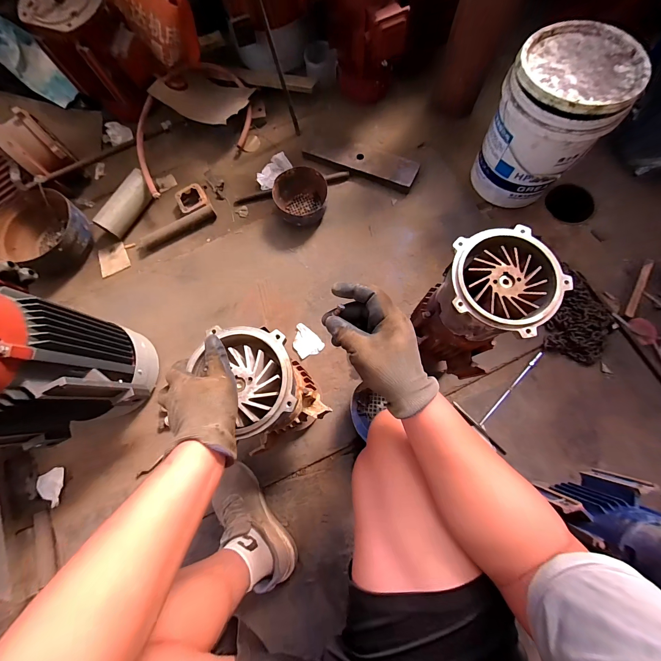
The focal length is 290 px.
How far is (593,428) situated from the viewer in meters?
0.787

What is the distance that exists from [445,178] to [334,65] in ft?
2.003

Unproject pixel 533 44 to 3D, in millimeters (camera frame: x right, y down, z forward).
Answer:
(522, -735, 759)

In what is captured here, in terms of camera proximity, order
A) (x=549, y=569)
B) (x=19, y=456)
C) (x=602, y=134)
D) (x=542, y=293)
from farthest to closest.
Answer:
(x=19, y=456), (x=602, y=134), (x=542, y=293), (x=549, y=569)

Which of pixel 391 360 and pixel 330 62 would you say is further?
pixel 330 62

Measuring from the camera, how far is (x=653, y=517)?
472mm

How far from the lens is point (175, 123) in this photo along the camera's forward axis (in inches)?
42.36

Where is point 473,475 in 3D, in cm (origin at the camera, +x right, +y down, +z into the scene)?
(15.9, 16.1, 32.7)

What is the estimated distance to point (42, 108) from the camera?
43.95 inches

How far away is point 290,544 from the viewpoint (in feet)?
2.416

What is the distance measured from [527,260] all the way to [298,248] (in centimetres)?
69.4

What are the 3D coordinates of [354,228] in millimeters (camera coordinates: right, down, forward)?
(81, -345, 1001)

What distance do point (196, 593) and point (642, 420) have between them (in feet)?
3.450

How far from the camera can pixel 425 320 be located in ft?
1.948

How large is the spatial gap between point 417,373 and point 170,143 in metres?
1.267

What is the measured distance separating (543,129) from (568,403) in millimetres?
713

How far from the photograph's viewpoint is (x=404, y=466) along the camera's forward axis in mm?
403

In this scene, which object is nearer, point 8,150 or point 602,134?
point 602,134

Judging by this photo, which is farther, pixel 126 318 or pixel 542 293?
pixel 126 318

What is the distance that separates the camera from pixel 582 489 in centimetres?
60.0

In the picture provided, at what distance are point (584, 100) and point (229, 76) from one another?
1.172m

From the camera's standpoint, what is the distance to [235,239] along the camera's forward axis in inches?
40.02

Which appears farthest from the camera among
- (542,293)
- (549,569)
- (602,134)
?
(602,134)
